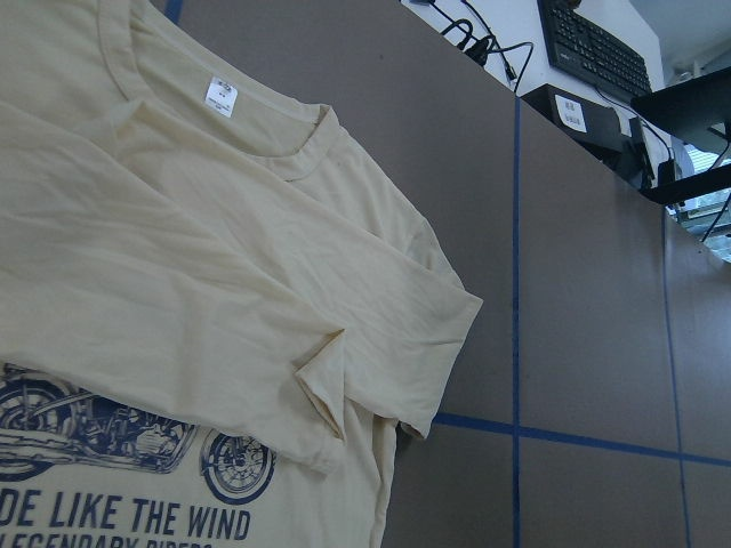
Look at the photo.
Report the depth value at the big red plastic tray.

Not in this picture

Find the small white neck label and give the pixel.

(221,98)

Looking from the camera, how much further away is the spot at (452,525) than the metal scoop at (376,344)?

No metal scoop in this image

